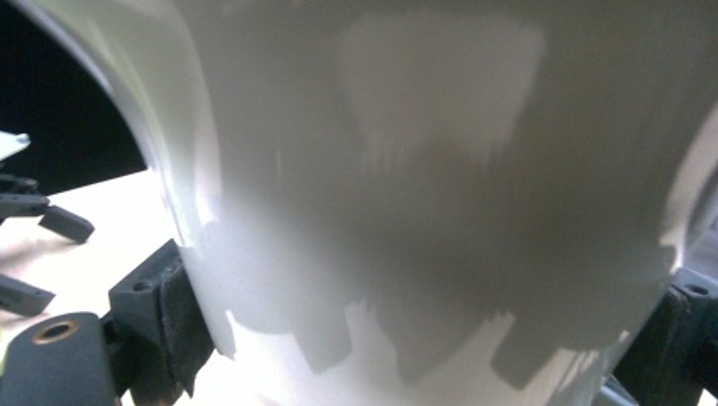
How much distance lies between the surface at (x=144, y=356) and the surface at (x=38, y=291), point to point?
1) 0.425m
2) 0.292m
2) 0.292m

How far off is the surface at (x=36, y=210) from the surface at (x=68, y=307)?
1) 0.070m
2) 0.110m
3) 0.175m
2) 0.110m

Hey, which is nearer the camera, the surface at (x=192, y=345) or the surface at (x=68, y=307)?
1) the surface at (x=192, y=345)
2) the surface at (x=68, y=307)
1) the surface at (x=192, y=345)

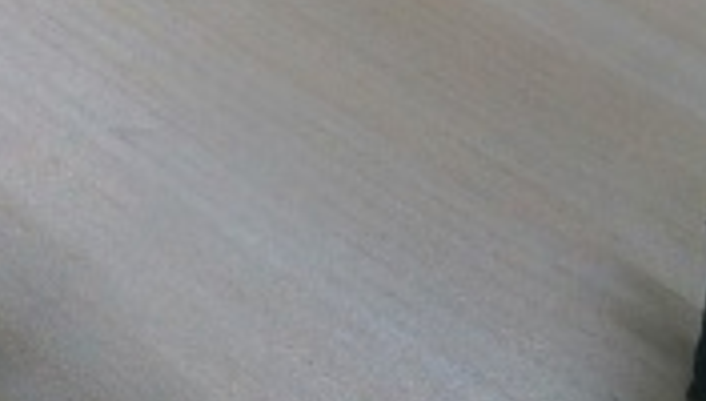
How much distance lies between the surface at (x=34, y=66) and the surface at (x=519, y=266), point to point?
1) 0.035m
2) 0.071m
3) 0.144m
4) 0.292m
2) 0.071m

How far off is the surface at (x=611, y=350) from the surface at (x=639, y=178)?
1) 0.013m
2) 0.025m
2) 0.025m

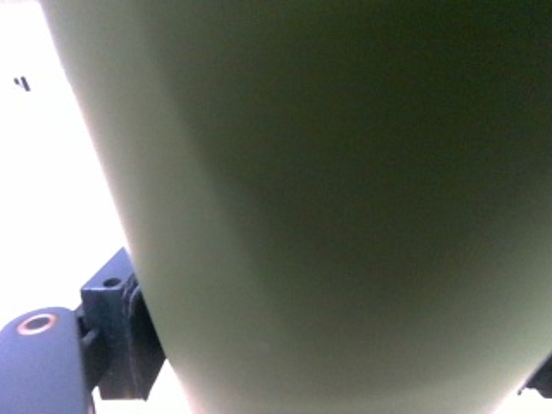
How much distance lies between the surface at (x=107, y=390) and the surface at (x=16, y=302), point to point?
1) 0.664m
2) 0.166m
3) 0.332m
2) 0.166m

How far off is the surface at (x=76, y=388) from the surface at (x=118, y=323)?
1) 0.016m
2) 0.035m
1) 0.016m

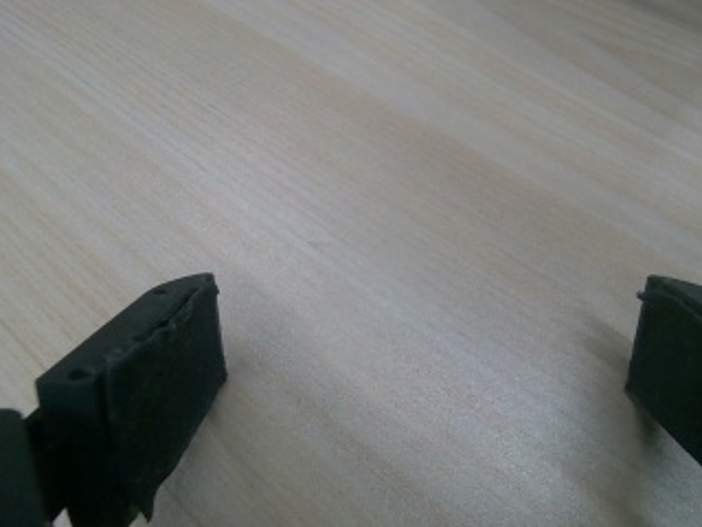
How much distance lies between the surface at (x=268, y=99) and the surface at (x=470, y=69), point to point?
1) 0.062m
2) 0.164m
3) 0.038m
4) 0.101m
1) 0.062m

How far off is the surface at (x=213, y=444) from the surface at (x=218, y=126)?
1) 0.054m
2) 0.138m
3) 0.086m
3) 0.086m

